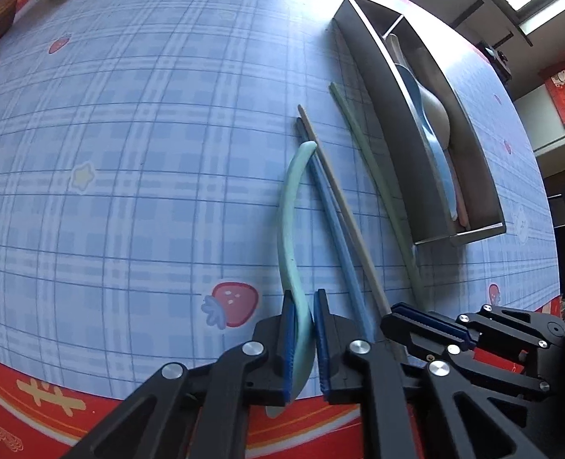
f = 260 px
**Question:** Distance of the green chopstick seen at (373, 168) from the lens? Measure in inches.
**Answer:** 6.8 inches

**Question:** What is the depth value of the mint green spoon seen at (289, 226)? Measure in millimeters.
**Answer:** 132 millimeters

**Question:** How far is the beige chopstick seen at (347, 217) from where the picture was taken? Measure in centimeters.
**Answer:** 15.5 centimeters

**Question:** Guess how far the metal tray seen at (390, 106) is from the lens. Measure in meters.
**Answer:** 0.172 meters

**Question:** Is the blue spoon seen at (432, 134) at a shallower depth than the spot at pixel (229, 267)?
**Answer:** No

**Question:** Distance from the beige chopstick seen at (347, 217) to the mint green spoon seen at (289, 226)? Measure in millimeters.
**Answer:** 43 millimeters

